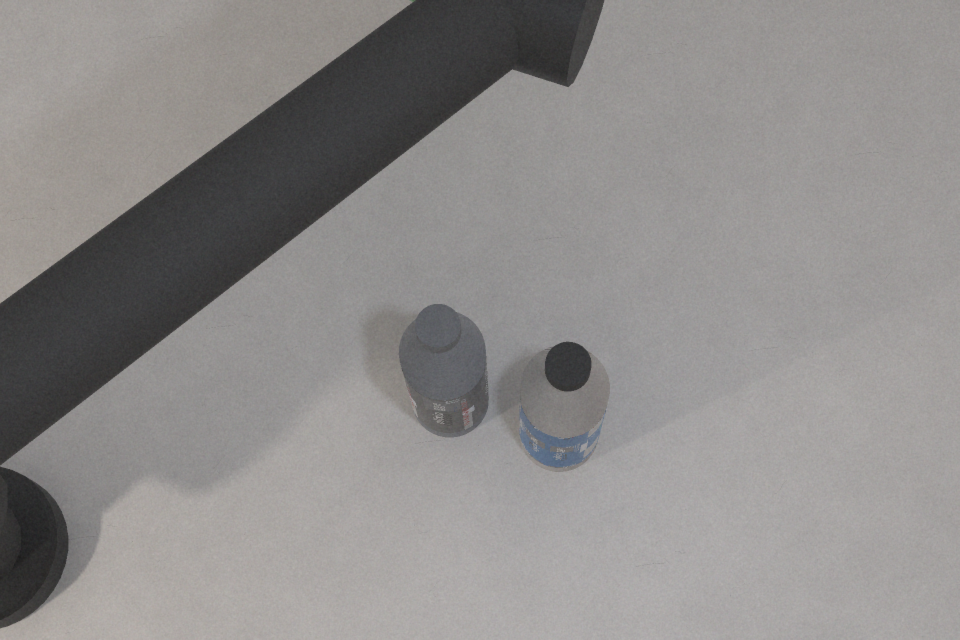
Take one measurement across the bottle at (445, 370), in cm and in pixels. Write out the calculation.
Real size ≈ 5.7 cm
Endpoints: (403, 373), (486, 368)
Size in the image = sqrt((486 - 403)^2 + (373 - 368)^2) = 83 px
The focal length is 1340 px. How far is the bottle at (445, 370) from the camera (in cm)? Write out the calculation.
Distance from the camera = focal length * real size / size in the image = 1340 * 5.7 / 83 = 92.0 cm
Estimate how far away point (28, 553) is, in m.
0.992
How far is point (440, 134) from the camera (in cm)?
113.1
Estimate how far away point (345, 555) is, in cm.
102.1
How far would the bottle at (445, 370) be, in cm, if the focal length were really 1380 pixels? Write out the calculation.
Distance from the camera = focal length * real size / size in the image = 1380 * 5.7 / 83 = 94.8 cm
